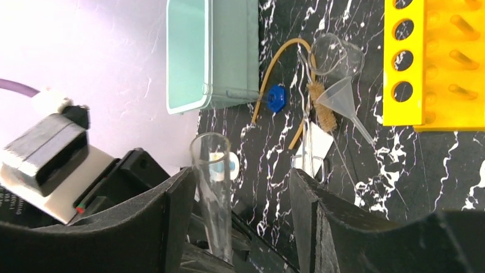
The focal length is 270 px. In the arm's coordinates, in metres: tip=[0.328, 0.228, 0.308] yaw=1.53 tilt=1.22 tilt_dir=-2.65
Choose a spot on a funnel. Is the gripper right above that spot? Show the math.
Funnel: pixel (336, 99)
Where the gripper would land: (437, 164)
Error right in the image ≈ -0.117 m
Error up in the image ≈ 0.097 m
Image right, in the arm's axes = (cos(yaw), sin(yaw)) = (cos(1.53), sin(1.53)) = (0.041, 0.999)
Image up, in the arm's axes = (-sin(yaw), cos(yaw)) = (-0.999, 0.041)
Move = error right × image right + error up × image up = -0.117 × (0.041, 0.999) + 0.097 × (-0.999, 0.041) = (-0.102, -0.113) m
Target = tip + move = (0.328, 0.228) + (-0.102, -0.113) = (0.226, 0.115) m
Length of the move = √((-0.102)² + (-0.113)²) = 0.152 m
Lined up (within 0.02 m)? 0.152 ≥ 0.02, so no
